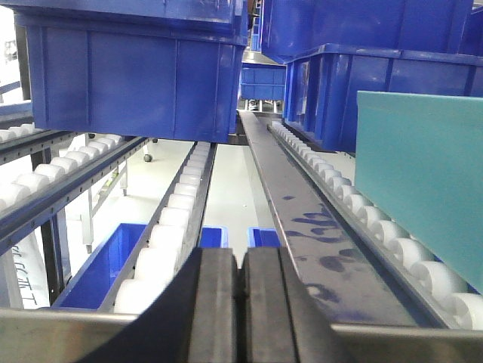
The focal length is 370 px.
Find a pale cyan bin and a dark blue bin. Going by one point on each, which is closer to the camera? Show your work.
Pale cyan bin: pixel (419, 154), depth: about 28.7 cm
Dark blue bin: pixel (130, 67), depth: about 58.3 cm
Compare the depths: 28.7 < 58.3
Closer: pale cyan bin
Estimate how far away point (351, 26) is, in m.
0.79
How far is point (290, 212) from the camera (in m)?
0.33
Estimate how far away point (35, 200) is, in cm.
36.9
